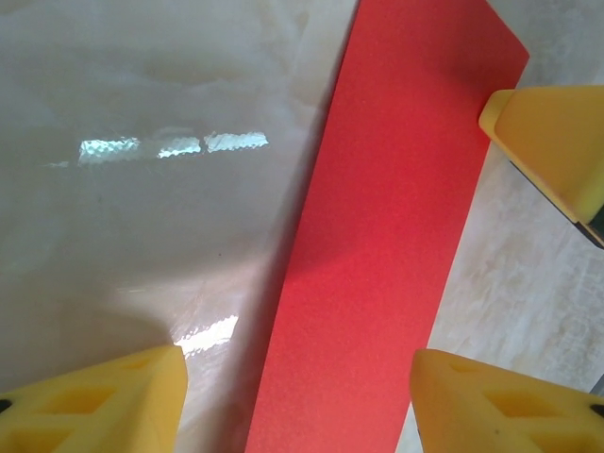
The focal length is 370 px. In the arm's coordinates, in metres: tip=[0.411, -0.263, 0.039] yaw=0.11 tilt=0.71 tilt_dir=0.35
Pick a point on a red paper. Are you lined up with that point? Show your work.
Red paper: pixel (403, 146)
Where the gripper would land if lowered straight down: (251, 327)
Offset right in the picture ≈ 0.061 m
Offset up in the picture ≈ 0.050 m
Picture right, in the arm's axes = (cos(yaw), sin(yaw)) = (cos(0.11), sin(0.11)) = (0.994, 0.110)
Picture up, in the arm's axes = (-sin(yaw), cos(yaw)) = (-0.110, 0.994)
Move = offset right × picture right + offset up × picture up = 0.061 × (0.994, 0.110) + 0.050 × (-0.110, 0.994) = (0.055, 0.056) m
Goal = tip + move = (0.411, -0.263) + (0.055, 0.056) = (0.466, -0.207) m
Distance to move = √(0.055² + 0.056²) = 0.078 m
Lined up (within 0.02 m)? 0.078 ≥ 0.02, so no
